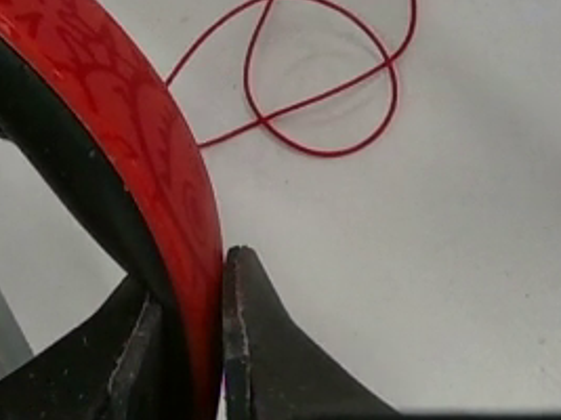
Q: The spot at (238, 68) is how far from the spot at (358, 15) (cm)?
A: 8.1 centimeters.
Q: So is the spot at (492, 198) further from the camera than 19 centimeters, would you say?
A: Yes.
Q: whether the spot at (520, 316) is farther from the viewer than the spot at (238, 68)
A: No.
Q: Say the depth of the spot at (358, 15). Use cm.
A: 50.4 centimeters.
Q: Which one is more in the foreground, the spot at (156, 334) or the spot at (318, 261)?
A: The spot at (156, 334).
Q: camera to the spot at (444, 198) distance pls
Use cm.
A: 45.4 centimeters.
